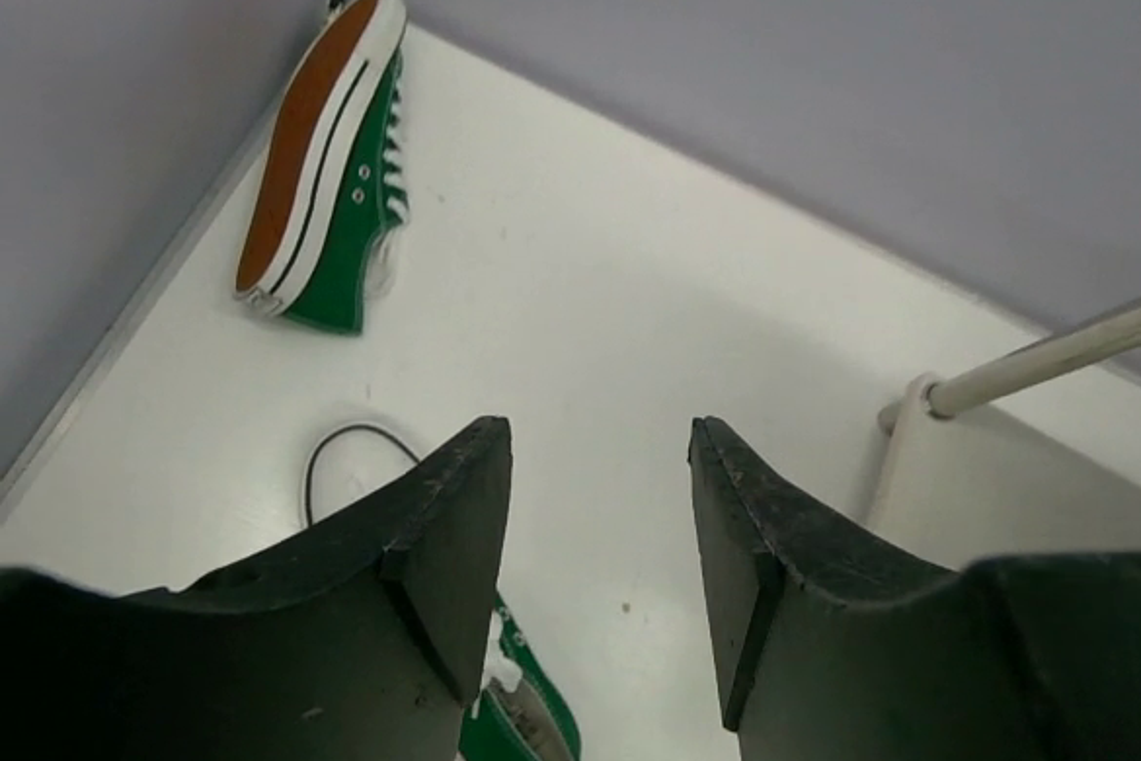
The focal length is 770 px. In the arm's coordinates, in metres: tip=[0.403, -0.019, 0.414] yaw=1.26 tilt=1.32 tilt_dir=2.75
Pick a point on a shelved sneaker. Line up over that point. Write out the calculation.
Shelved sneaker: pixel (332, 201)
Where the gripper would land: (445, 607)
Error right in the image ≈ -0.099 m
Error up in the image ≈ 0.242 m
Image right, in the arm's axes = (cos(yaw), sin(yaw)) = (cos(1.26), sin(1.26)) = (0.306, 0.952)
Image up, in the arm's axes = (-sin(yaw), cos(yaw)) = (-0.952, 0.306)
Move = error right × image right + error up × image up = -0.099 × (0.306, 0.952) + 0.242 × (-0.952, 0.306) = (-0.261, -0.020) m
Target = tip + move = (0.403, -0.019) + (-0.261, -0.020) = (0.142, -0.039) m
Length of the move = √((-0.261)² + (-0.020)²) = 0.262 m
Lined up already (within 0.02 m)? 0.262 ≥ 0.02, so no
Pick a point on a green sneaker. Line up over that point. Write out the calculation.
Green sneaker: pixel (517, 734)
Where the gripper would land: (445, 607)
Error right in the image ≈ 0.042 m
Error up in the image ≈ -0.072 m
Image right, in the arm's axes = (cos(yaw), sin(yaw)) = (cos(1.26), sin(1.26)) = (0.306, 0.952)
Image up, in the arm's axes = (-sin(yaw), cos(yaw)) = (-0.952, 0.306)
Move = error right × image right + error up × image up = 0.042 × (0.306, 0.952) + (-0.072) × (-0.952, 0.306) = (0.081, 0.018) m
Target = tip + move = (0.403, -0.019) + (0.081, 0.018) = (0.484, -0.001) m
Length of the move = √(0.081² + 0.018²) = 0.083 m
Lined up already (within 0.02 m)? 0.083 ≥ 0.02, so no
